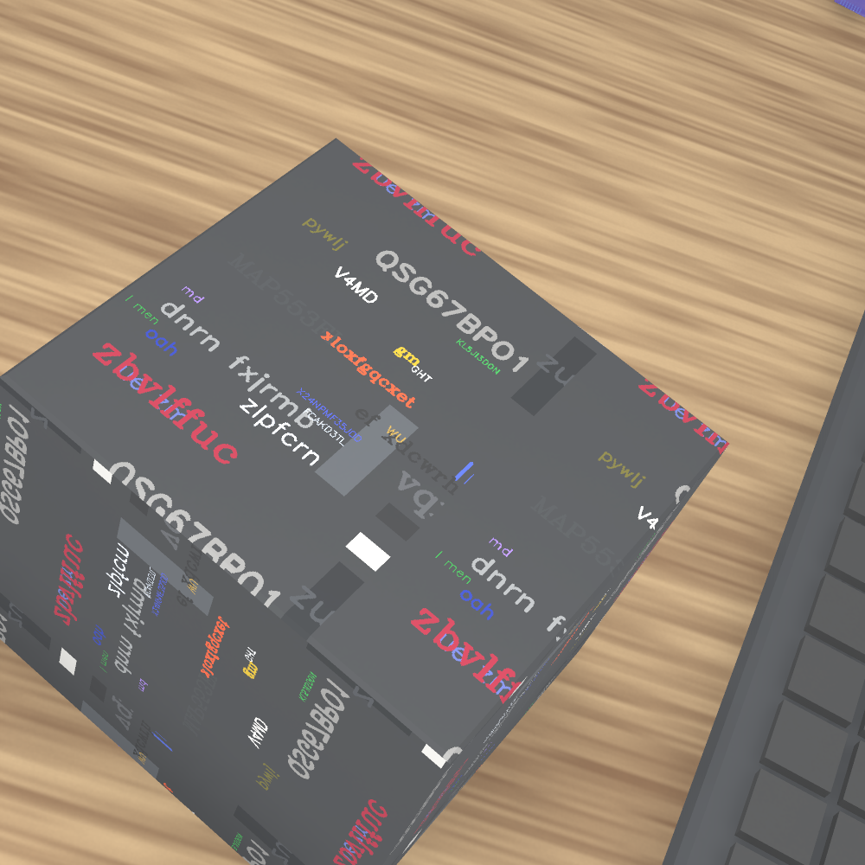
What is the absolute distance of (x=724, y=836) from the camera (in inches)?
13.42

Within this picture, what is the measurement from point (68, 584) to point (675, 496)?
0.113 m

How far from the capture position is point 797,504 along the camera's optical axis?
40.8cm

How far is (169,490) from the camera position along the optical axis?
26.6cm

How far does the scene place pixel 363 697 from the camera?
0.843 feet

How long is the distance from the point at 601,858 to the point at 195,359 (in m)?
0.144

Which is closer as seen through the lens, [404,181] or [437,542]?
[437,542]

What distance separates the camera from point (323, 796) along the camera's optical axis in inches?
11.27

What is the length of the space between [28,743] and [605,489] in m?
0.130

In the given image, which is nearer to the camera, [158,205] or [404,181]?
[158,205]

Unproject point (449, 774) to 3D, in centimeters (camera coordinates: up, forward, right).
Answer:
(-5.7, 26.9, 0.3)

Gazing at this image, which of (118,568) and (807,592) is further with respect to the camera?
(807,592)

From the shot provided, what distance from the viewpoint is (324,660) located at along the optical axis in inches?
10.14

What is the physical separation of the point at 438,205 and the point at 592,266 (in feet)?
0.149

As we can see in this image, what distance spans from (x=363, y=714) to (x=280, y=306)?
0.078 meters

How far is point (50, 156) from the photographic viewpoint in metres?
0.417

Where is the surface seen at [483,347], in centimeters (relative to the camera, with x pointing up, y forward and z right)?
(1.6, 30.1, 0.9)

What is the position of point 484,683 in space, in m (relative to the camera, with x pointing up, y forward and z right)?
(-0.040, 0.261, 0.008)

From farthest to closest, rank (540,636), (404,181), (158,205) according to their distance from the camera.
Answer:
(404,181) > (158,205) > (540,636)

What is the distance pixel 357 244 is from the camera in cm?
30.8

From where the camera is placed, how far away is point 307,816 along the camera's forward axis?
29.5cm

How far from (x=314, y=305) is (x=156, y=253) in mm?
124

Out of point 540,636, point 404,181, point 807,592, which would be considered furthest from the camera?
point 404,181
